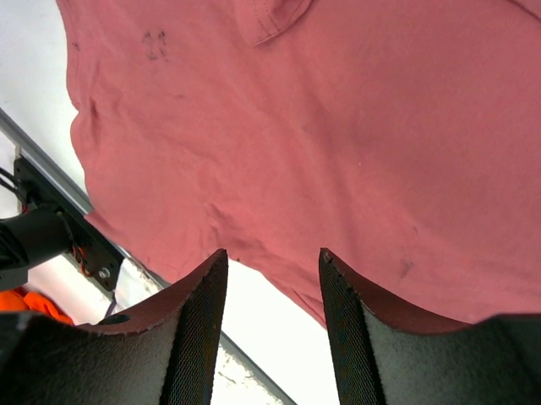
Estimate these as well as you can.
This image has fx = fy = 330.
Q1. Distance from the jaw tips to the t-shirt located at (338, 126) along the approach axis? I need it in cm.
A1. 8.7

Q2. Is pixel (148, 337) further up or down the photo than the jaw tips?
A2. down

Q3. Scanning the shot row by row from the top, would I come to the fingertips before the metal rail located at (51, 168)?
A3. no

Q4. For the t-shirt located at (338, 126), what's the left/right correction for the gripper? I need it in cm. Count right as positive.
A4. 3.9

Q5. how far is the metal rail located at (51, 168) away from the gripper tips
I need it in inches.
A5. 15.3

